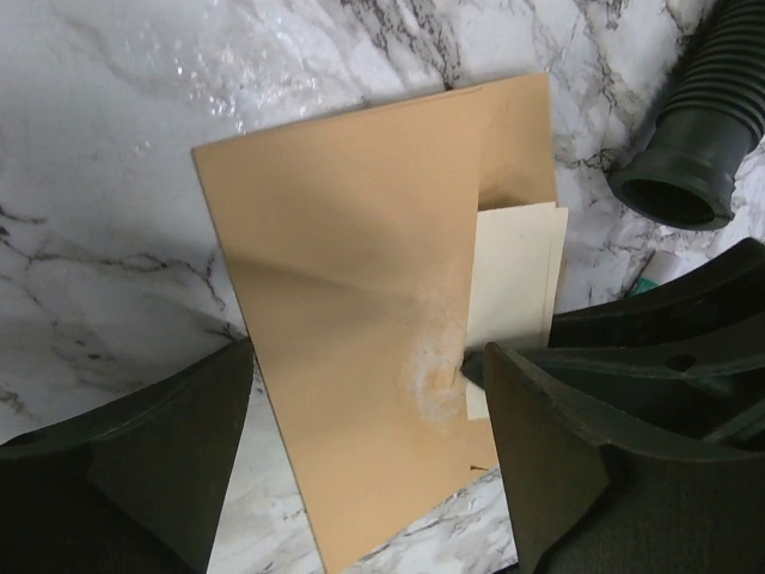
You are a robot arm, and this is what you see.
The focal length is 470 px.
Left/right offset of the black ribbed tube with respect to the end effector? Measure in centimeters.

Right 13.5 cm.

How far ahead of the fingertips, along the gripper's axis, is the black ribbed tube? Measure in centimeters.

8.7 cm.

